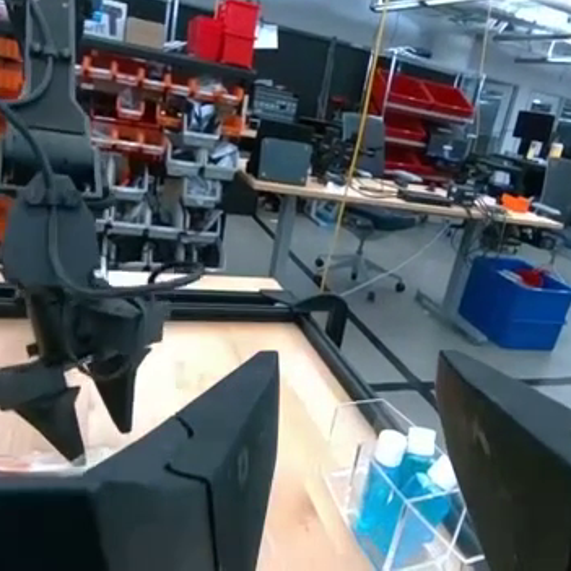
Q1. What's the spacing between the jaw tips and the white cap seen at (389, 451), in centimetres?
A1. 33.8 cm

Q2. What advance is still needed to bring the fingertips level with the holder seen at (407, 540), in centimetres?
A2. 22.2 cm

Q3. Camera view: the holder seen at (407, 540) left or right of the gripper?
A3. right

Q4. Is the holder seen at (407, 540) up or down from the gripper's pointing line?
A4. down

